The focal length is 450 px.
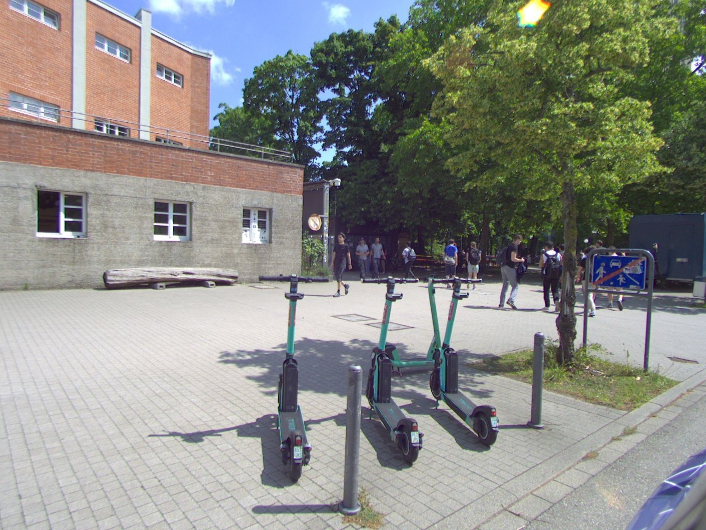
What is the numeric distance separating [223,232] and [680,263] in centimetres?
1789

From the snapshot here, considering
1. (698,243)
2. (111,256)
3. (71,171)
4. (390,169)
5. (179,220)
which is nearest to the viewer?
(71,171)

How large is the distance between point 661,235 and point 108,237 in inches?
819

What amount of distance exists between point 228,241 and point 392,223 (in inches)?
499

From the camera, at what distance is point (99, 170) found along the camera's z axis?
11725 millimetres

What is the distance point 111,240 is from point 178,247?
1930 millimetres

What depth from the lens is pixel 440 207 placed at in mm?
27027

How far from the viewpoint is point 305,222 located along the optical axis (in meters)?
18.8

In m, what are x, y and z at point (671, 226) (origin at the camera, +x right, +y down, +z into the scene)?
(12.81, -1.50, 19.26)

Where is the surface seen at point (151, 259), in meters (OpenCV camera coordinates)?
(-5.93, -0.15, 12.80)

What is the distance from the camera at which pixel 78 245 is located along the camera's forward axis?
1145 cm

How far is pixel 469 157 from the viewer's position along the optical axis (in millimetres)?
6507

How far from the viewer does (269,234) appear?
15760mm

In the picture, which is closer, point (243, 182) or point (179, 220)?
point (243, 182)

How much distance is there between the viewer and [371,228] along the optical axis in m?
29.1

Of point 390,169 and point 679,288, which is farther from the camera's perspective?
point 390,169

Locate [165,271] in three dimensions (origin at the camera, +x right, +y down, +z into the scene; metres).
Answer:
(-5.40, 0.18, 12.52)

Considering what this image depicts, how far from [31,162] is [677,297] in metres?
20.3

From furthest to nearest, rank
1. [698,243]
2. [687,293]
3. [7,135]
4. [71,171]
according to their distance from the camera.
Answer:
[698,243], [687,293], [71,171], [7,135]

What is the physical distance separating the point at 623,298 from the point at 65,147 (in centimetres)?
1741

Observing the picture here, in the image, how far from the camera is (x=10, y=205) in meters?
10.4

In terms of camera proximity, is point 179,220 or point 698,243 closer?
point 179,220

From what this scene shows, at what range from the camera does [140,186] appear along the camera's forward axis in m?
12.5
